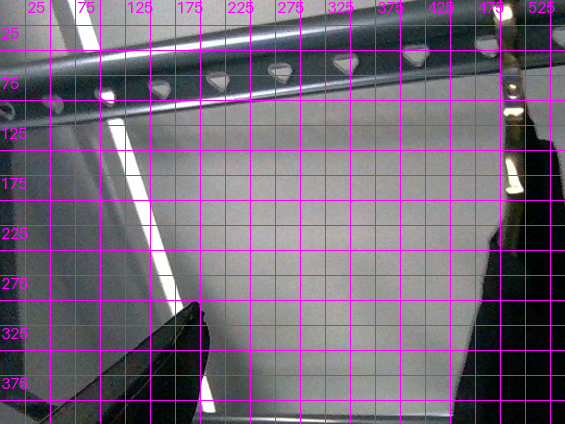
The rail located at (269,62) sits three hundred one millimetres from the gripper's fingertips.
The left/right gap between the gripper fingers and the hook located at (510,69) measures ninety-seven millimetres to the right.
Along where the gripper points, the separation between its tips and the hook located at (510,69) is two hundred forty-six millimetres.
